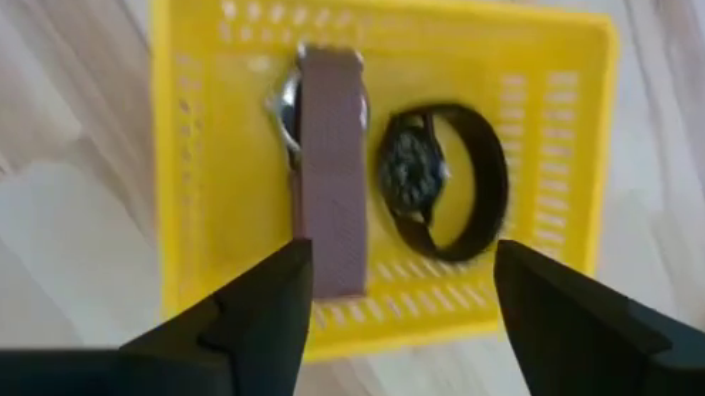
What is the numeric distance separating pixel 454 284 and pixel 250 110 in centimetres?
11.2

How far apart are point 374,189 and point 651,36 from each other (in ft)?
0.576

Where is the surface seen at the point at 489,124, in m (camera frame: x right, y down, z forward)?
(0.061, -0.033, 0.203)

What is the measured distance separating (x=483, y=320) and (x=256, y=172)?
10.6cm

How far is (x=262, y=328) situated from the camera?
71 mm

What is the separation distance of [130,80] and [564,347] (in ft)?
0.530

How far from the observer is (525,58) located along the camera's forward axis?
18.6 centimetres

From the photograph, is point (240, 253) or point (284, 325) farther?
point (240, 253)

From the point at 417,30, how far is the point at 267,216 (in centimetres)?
9.3

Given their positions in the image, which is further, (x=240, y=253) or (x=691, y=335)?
(x=240, y=253)

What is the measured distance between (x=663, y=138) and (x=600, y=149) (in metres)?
0.115

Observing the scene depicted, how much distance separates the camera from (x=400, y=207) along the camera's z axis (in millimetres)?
190

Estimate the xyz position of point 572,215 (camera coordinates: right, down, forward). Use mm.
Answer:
(88, 7, 183)

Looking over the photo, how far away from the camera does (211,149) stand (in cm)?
17.7

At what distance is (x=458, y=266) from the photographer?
204mm

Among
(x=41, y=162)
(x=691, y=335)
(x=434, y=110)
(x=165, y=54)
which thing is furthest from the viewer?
(x=434, y=110)

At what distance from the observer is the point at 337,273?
167 mm

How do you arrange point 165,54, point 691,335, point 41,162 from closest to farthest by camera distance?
point 691,335
point 165,54
point 41,162

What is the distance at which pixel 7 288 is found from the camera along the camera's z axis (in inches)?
6.61

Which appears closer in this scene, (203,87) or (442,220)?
(203,87)

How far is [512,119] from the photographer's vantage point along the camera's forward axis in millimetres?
200

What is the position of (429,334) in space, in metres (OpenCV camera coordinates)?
(0.029, 0.051, 0.175)

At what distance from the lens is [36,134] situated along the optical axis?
0.529 feet
